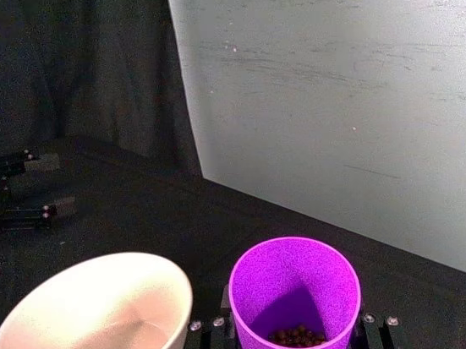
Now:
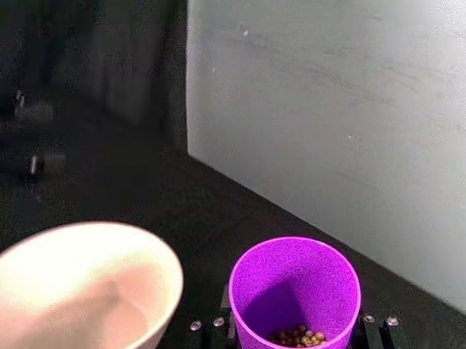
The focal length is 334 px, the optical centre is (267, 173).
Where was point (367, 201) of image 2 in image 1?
[385, 189]
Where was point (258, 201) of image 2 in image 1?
[269, 208]
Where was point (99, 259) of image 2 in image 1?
[116, 287]
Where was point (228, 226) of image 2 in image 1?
[242, 237]
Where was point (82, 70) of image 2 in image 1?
[91, 117]
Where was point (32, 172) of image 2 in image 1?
[46, 219]
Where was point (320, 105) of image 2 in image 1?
[318, 103]
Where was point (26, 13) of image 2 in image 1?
[33, 77]
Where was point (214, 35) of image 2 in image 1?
[206, 58]
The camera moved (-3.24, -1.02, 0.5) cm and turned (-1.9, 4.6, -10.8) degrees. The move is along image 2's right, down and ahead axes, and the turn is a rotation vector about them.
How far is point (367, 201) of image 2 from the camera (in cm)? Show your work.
Match in image 1: (385, 189)
Lens distortion: small
With the camera's turn undone = (385, 189) rotated by (1.9, -4.6, 10.8) degrees = (352, 196)
Disparity in x = 352 - 367 = -15 px
Pixels from centre = 352 - 267 = 85 px
Depth = (focal length * move right - pixels from centre * move ahead) / disparity = (334 * (-3.24) - 85 * 0.5) / (-15) = (-1082.16 - 42.5) / (-15) = -1124.66 / (-15) = 75.0 cm
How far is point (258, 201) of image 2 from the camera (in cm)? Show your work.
Match in image 1: (269, 208)
Lens distortion: small
With the camera's turn undone = (269, 208) rotated by (1.9, -4.6, 10.8) degrees = (237, 194)
Disparity in x = 237 - 258 = -21 px
Pixels from centre = 237 - 267 = -30 px
Depth = (focal length * move right - pixels from centre * move ahead) / disparity = (334 * (-3.24) - (-30) * 0.5) / (-21) = (-1082.16 - (-15)) / (-21) = -1067.16 / (-21) = 50.8 cm
